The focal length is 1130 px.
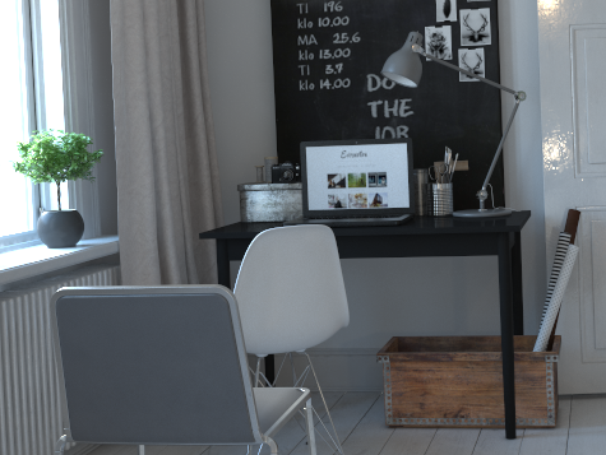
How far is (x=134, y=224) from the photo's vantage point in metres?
4.16

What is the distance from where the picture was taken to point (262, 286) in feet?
11.6

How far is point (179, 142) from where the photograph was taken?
4.44 meters

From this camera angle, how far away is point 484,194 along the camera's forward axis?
14.3 feet

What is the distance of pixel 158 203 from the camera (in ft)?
13.9

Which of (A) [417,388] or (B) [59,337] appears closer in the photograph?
(B) [59,337]

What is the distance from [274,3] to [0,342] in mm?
1998

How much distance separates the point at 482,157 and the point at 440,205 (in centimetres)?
34

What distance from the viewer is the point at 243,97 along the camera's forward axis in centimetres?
487

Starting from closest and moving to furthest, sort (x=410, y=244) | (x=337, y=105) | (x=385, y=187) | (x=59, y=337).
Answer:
(x=59, y=337) → (x=410, y=244) → (x=385, y=187) → (x=337, y=105)

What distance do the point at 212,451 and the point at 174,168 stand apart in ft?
3.54

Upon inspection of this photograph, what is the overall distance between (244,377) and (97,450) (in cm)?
186

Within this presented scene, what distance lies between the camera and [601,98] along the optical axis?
4.35 metres

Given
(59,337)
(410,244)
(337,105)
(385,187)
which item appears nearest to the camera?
(59,337)

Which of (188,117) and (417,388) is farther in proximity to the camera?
(188,117)

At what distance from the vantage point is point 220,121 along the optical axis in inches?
193

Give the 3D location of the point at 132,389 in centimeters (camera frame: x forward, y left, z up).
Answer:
(255, 37, -35)

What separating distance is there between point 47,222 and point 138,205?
0.39 meters

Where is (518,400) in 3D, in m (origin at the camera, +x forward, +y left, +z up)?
(4.09, -0.78, -0.63)

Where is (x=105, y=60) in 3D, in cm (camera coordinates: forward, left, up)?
(445, 77, 65)

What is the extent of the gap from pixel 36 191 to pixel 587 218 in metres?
2.09

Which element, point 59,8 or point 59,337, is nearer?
point 59,337

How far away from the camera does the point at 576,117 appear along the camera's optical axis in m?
4.37
